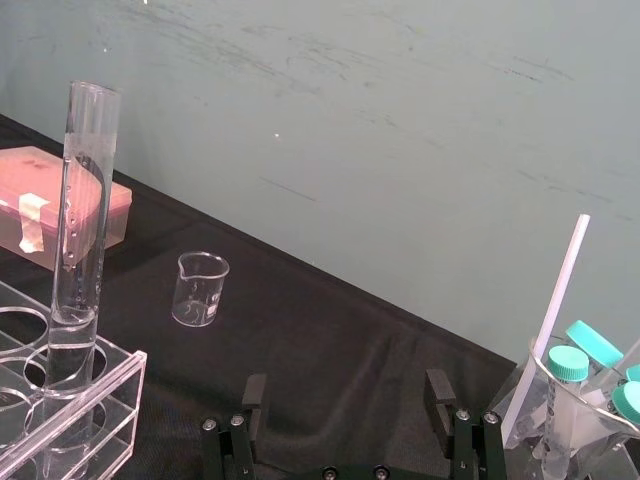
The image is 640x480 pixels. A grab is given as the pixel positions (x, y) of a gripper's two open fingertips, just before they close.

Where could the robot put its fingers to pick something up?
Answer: [[159, 288], [233, 300]]

